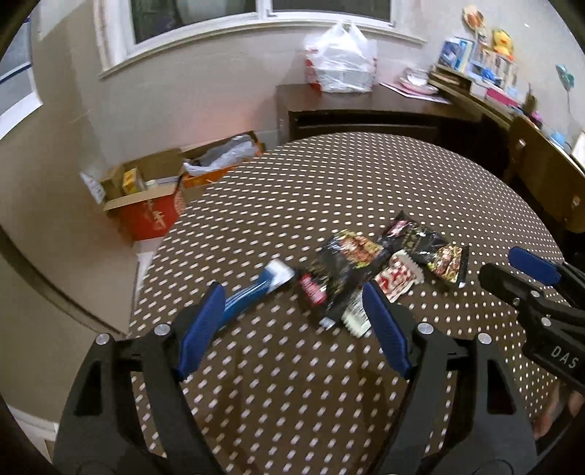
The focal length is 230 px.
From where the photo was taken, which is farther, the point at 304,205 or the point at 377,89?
the point at 377,89

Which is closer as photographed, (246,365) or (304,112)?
(246,365)

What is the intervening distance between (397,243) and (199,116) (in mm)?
1054

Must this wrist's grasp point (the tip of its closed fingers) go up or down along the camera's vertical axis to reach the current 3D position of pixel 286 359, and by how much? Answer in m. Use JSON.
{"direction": "down", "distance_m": 0.057}

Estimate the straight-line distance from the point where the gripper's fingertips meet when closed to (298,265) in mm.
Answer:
58

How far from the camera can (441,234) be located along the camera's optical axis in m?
0.204

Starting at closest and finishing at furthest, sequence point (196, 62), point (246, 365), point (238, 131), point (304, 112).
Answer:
point (246, 365)
point (304, 112)
point (196, 62)
point (238, 131)

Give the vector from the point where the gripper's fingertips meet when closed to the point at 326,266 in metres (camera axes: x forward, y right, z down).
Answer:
(0.039, 0.024, -0.004)

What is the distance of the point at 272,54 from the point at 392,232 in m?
0.954

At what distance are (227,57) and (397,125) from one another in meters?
0.746

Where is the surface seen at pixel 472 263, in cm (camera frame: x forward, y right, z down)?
(17.6, 18.2, 3.9)

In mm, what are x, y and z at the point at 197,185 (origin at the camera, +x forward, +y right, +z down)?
(873, -403, -167)

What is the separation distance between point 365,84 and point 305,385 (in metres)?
0.956

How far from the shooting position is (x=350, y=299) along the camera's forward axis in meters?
0.156

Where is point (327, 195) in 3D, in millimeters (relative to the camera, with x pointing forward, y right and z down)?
(247, 36, -33)

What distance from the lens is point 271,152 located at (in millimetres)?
315

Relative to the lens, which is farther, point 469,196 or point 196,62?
point 196,62

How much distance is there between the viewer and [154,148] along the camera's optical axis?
970 millimetres

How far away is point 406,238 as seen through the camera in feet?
0.627

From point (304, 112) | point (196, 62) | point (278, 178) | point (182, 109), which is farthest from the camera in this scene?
point (182, 109)

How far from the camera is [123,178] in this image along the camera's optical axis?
0.898 metres

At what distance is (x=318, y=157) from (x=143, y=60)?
1.005 meters

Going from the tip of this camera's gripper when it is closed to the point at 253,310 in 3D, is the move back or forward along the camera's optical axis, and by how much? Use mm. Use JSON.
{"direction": "forward", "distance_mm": 29}

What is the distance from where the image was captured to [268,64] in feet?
2.622

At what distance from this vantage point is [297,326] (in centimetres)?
15.2

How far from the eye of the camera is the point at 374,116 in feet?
2.109

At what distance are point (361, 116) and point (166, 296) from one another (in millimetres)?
703
